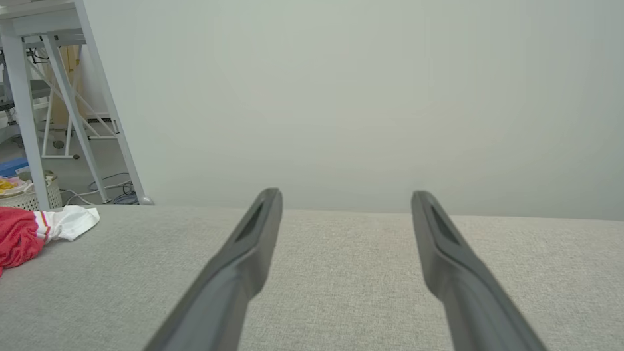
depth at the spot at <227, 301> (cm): 7
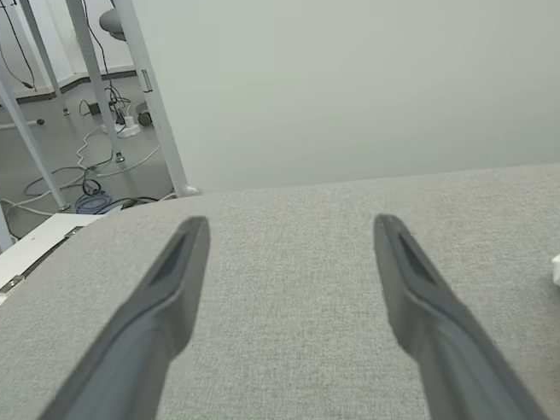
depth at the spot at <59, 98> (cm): 238
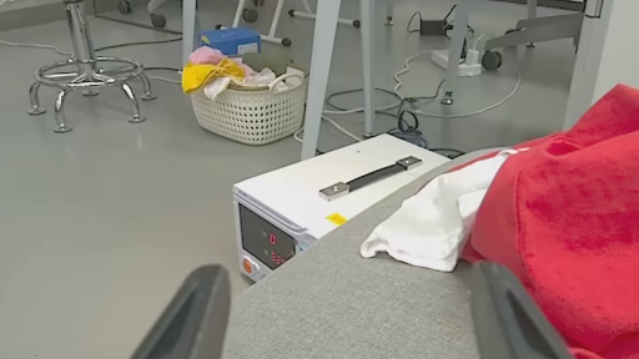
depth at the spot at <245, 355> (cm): 33
